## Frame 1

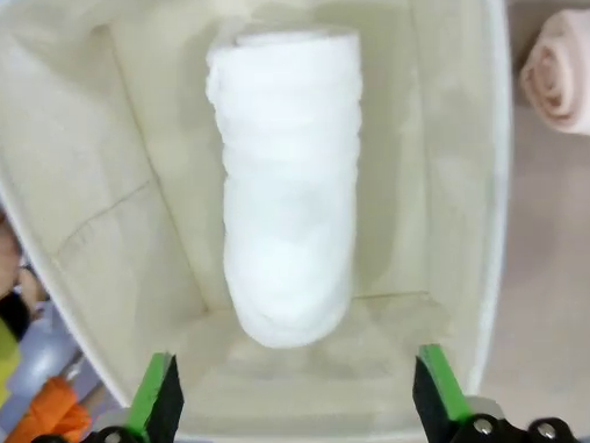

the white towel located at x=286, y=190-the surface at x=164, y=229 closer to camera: the white towel located at x=286, y=190
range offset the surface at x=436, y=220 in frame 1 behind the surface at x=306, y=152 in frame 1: 7.6 cm
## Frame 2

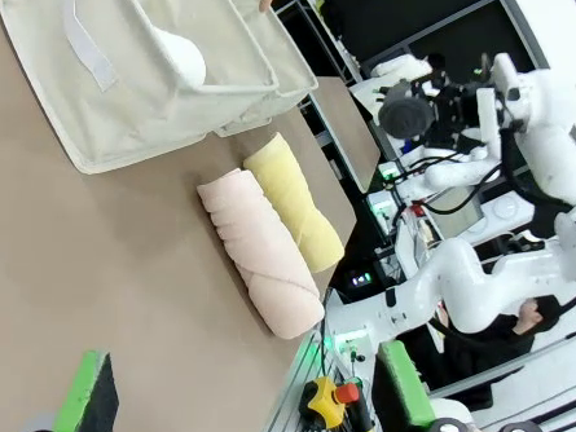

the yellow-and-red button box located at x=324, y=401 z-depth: 84.0 cm
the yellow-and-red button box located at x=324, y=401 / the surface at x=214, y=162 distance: 49.9 cm
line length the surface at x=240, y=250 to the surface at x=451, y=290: 62.7 cm
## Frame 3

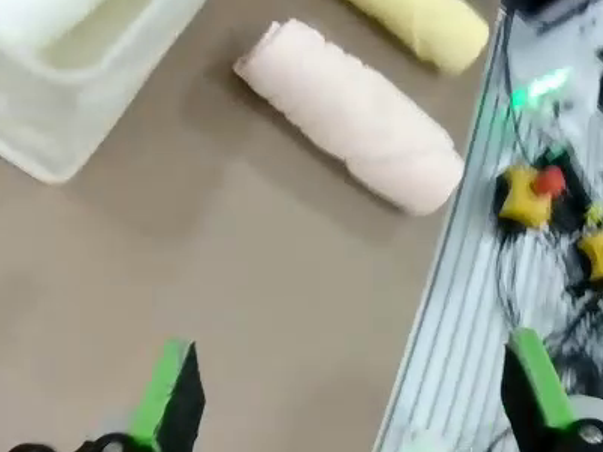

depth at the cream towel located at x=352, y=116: 43.5 cm
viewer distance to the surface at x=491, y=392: 70.6 cm
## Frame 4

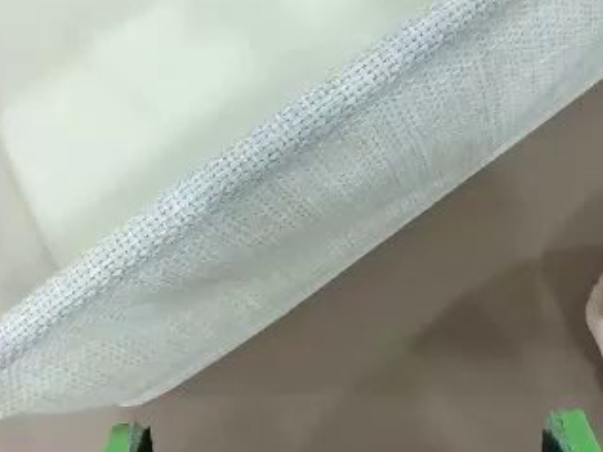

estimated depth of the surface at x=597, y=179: 22.9 cm
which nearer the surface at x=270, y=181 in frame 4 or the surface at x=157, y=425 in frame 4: the surface at x=270, y=181 in frame 4
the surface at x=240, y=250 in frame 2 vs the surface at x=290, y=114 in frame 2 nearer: the surface at x=240, y=250 in frame 2
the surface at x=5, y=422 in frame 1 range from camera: 216.3 cm
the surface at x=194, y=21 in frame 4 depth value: 26.1 cm
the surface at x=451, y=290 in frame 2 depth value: 99.5 cm
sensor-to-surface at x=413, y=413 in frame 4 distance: 23.0 cm
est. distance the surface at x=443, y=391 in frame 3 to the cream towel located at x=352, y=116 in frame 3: 40.7 cm
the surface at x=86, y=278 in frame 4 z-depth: 11.5 cm
